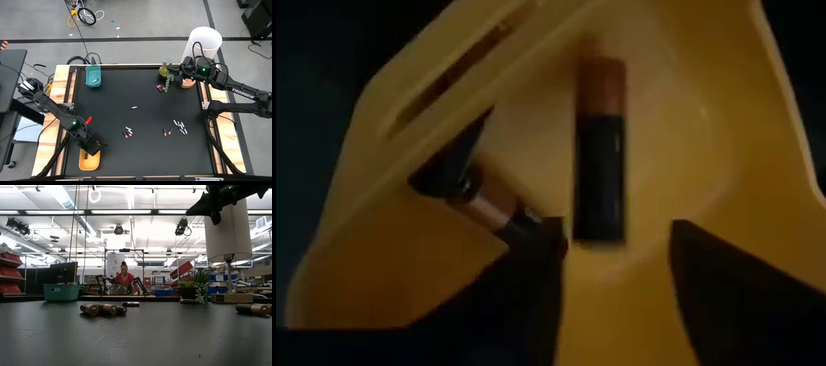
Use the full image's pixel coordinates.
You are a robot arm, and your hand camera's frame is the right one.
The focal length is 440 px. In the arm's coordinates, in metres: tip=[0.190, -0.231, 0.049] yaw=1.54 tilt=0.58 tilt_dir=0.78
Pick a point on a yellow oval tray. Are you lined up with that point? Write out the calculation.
Yellow oval tray: at (749, 116)
Spot straight below the gripper: (614, 237)
Gap right in the picture ≈ 0.059 m
Gap up in the picture ≈ 0.004 m
Picture right, in the arm's axes = (cos(yaw), sin(yaw)) = (cos(1.54), sin(1.54)) = (0.031, 1.000)
Picture up, in the arm's axes = (-sin(yaw), cos(yaw)) = (-1.000, 0.031)
Move = gap right × picture right + gap up × picture up = 0.059 × (0.031, 1.000) + 0.004 × (-1.000, 0.031) = (-0.002, 0.059) m
Goal = tip + move = (0.190, -0.231) + (-0.002, 0.059) = (0.188, -0.172) m
Distance to move = √((-0.002)² + 0.059²) = 0.059 m
Lined up (within 0.02 m)? 0.059 ≥ 0.02, so no
